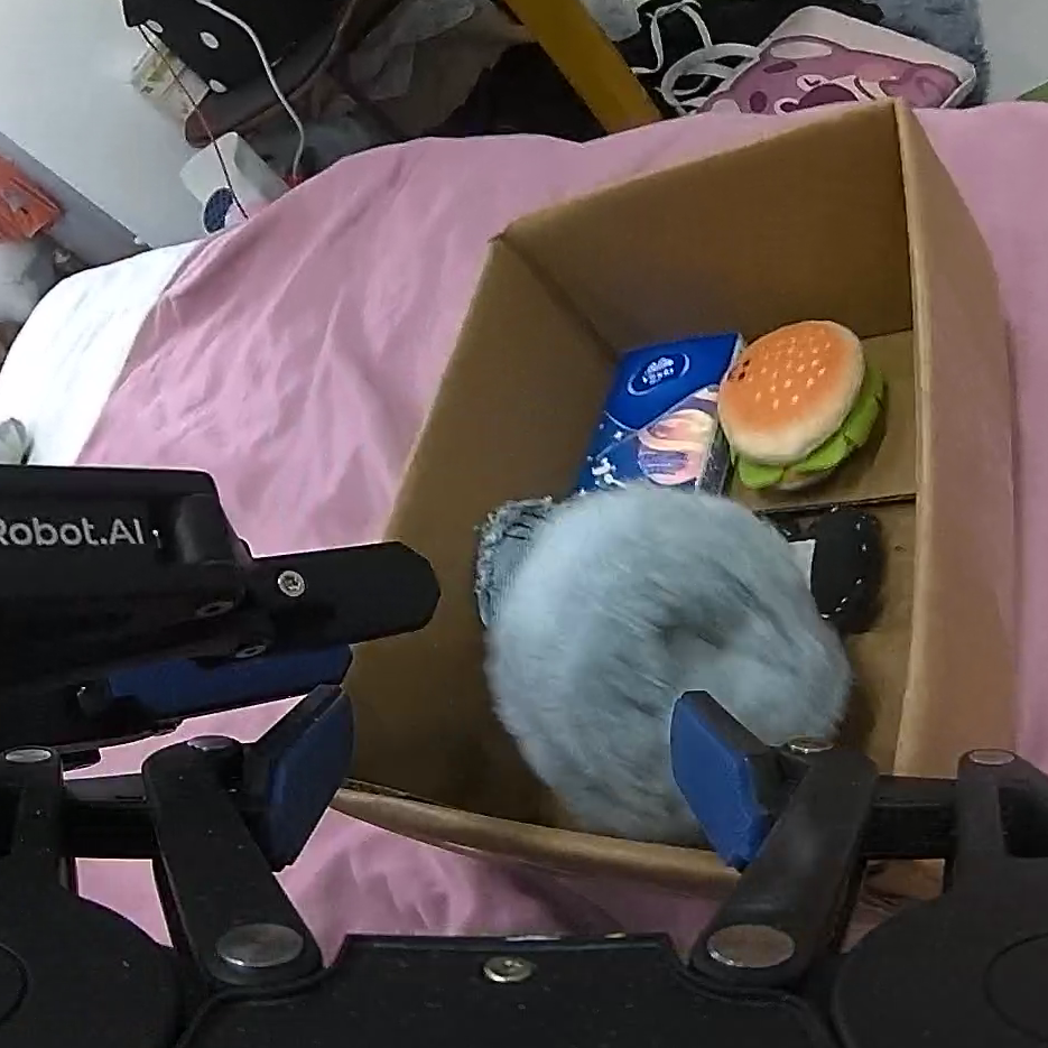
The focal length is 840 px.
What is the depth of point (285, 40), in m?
1.032
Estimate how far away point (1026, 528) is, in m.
0.204
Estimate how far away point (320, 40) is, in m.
1.004
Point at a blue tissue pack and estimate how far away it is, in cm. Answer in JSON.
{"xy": [660, 418], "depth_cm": 27.1}
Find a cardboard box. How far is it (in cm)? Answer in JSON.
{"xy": [841, 215], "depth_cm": 22.1}
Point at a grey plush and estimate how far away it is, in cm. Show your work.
Location: (641, 595)
Edge pixels: (524, 754), (785, 549)
Apparent size = sqrt((785 - 524)^2 + (754 - 549)^2) = 332 px
Actual size ≈ 7.9 cm
Depth = focal length * actual size / apparent size = 840 * 7.9 / 332 = 20.0 cm
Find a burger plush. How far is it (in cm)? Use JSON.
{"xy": [804, 398], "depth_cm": 22.7}
